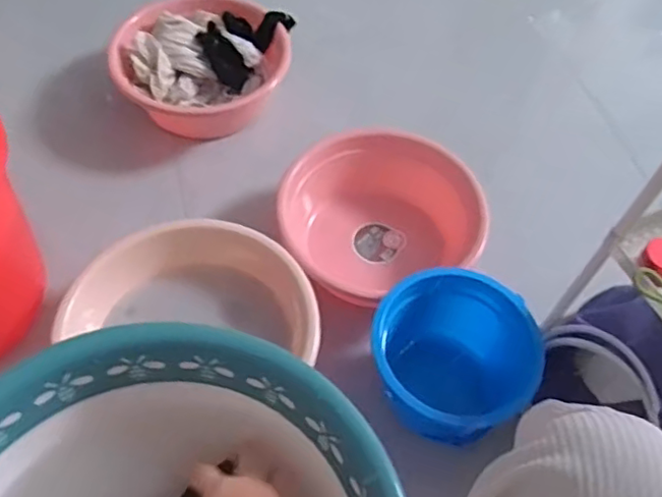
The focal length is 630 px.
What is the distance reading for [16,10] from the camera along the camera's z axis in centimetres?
161.0

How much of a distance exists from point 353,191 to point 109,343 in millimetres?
596

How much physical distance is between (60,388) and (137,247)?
0.361 meters

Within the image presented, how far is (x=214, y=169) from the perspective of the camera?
3.521 ft

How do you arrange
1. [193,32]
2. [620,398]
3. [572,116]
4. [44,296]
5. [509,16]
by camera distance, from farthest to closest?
[572,116], [509,16], [193,32], [44,296], [620,398]

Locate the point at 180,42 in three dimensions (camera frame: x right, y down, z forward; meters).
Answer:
(-0.270, -0.370, 1.132)

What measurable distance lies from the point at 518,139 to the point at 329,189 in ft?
4.539

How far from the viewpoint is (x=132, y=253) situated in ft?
2.752

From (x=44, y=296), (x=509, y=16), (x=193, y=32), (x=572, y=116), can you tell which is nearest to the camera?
(x=44, y=296)

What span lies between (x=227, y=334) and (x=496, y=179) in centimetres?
186.1

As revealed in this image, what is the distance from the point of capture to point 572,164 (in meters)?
2.039

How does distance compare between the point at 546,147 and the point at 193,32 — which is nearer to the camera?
the point at 193,32

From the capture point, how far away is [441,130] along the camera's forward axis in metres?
2.097

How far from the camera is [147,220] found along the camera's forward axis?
97.5 centimetres

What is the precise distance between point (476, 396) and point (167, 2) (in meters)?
0.869

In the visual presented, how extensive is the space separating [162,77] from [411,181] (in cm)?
46.7

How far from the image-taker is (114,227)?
0.960m

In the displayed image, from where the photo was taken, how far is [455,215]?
38.32 inches

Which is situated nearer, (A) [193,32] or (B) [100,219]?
(B) [100,219]

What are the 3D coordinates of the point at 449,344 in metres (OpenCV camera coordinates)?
(0.159, 0.128, 0.840)

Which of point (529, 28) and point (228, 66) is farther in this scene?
point (529, 28)

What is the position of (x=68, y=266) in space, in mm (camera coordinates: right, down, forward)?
(-396, 27, 951)

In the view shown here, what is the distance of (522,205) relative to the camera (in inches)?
82.25
